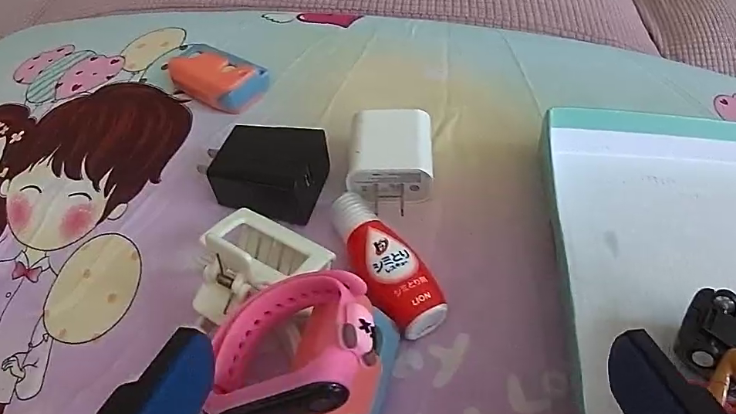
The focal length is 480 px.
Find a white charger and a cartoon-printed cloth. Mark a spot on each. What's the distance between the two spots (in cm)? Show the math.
White charger: pixel (391, 143), depth ≈ 23.3 cm
Cartoon-printed cloth: pixel (18, 261), depth ≈ 20.9 cm
Offset across the image ≈ 23.3 cm
Depth offset = 23.3 − 20.9 = 2.4 cm
Straight-line distance = √(offset across the image² + depth offset²) = √(23.3² + 2.4²) = 23.4 cm
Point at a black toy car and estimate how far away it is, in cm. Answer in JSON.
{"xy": [717, 324], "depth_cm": 15.9}
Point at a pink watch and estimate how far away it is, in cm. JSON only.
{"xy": [318, 387], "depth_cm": 12.7}
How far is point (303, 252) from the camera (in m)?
0.192
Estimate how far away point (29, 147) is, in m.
0.257
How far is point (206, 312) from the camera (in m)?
0.169
